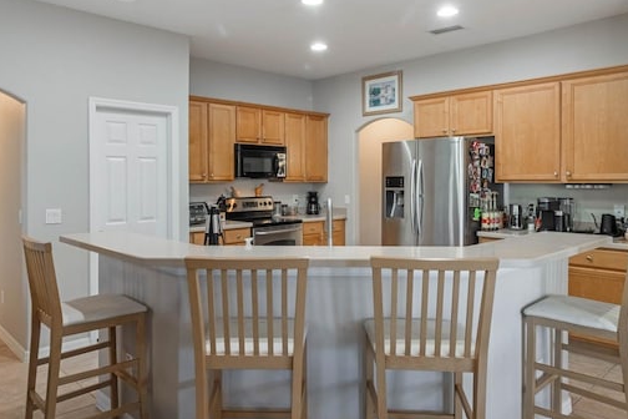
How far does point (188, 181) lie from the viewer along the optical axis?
4.80 metres

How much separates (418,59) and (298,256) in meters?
4.40

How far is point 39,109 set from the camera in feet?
12.1

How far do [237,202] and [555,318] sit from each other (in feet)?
14.0

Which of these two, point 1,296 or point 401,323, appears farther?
point 1,296

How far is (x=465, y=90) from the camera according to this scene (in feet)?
16.4

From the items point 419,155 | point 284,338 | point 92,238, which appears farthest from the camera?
point 419,155

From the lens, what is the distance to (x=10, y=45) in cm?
353

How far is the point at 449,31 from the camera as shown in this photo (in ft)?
15.1

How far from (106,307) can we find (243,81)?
4.28 metres

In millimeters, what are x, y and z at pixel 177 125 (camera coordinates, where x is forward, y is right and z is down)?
(4561, -1323, -815)

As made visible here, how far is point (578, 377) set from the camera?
231 centimetres

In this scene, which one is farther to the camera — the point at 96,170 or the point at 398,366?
the point at 96,170

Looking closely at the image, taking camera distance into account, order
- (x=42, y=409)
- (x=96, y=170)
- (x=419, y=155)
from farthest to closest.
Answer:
(x=419, y=155)
(x=96, y=170)
(x=42, y=409)

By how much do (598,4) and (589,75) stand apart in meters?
0.59

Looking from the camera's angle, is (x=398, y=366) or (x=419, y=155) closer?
(x=398, y=366)

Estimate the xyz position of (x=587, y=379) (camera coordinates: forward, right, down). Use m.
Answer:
(2.33, 1.28, 0.79)

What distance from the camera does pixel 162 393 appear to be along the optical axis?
233 cm

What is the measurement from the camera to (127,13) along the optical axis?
3936 mm

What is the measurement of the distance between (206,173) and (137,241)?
2821mm

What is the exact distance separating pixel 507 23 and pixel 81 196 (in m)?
4.07

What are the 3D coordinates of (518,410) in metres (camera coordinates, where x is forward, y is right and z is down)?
(2.51, 1.03, 1.01)

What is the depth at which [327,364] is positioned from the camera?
2.21 meters
